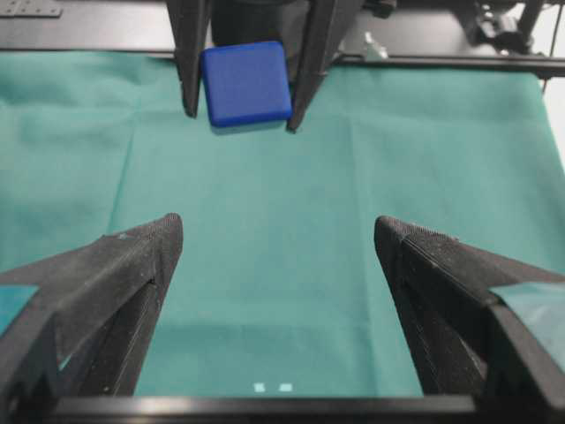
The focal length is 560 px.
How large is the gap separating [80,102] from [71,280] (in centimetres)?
56.6

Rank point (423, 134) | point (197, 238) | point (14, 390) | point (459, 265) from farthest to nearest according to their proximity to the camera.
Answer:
point (423, 134) → point (197, 238) → point (459, 265) → point (14, 390)

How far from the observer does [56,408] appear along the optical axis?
85mm

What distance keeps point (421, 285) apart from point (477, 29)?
27.63 inches

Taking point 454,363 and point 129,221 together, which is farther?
point 129,221

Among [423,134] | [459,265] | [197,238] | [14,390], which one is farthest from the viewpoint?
[423,134]

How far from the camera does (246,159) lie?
58.0 centimetres

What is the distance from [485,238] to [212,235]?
25.7cm

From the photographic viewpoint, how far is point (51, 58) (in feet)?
2.150

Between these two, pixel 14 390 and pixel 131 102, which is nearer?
pixel 14 390

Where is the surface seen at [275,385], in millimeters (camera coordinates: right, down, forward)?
(2, 137, 435)

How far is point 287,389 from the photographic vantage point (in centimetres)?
43.3

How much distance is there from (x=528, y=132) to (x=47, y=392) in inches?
24.81

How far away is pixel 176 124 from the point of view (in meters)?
0.608

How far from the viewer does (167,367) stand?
0.440 metres

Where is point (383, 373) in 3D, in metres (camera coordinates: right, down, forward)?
(0.088, 0.130, 0.444)

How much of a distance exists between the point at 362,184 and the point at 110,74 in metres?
0.319

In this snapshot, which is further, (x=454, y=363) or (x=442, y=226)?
(x=442, y=226)

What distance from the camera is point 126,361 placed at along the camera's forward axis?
0.416ft

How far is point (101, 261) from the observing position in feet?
0.376

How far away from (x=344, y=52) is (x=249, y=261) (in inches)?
12.31

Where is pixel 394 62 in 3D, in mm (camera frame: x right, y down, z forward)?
(145, -175, 672)

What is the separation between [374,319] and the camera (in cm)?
47.2
